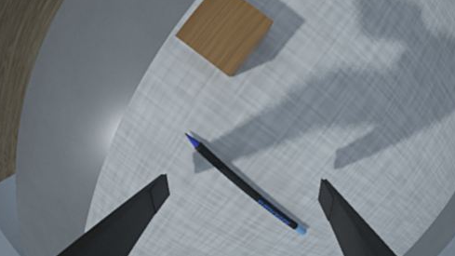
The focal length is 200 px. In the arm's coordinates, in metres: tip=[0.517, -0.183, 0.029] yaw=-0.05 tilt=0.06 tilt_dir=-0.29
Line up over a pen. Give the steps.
Pen: pixel (245, 185)
Where the gripper would land: (242, 172)
Error right in the picture ≈ 0.002 m
Error up in the picture ≈ -0.008 m
Picture right, in the arm's axes = (cos(yaw), sin(yaw)) = (cos(-0.05), sin(-0.05)) = (0.999, -0.050)
Picture up, in the arm's axes = (-sin(yaw), cos(yaw)) = (0.050, 0.999)
Move = error right * picture right + error up * picture up = 0.002 * (0.999, -0.050) + (-0.008) * (0.050, 0.999) = (0.002, -0.008) m
Target = tip + move = (0.517, -0.183) + (0.002, -0.008) = (0.519, -0.191) m
Length of the move = sqrt(0.002^2 + (-0.008)^2) = 0.008 m
Lined up already (within 0.02 m)? 0.008 < 0.02, so yes
